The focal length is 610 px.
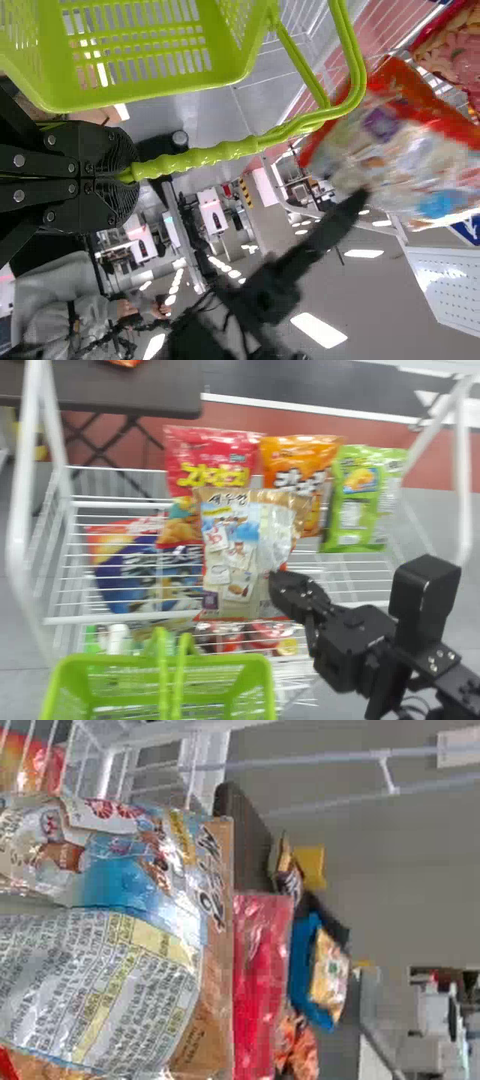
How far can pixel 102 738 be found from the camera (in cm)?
57.2

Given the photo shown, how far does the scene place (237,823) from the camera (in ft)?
4.534

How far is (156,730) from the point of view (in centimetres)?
56.1

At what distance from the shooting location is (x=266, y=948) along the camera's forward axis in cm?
42.3
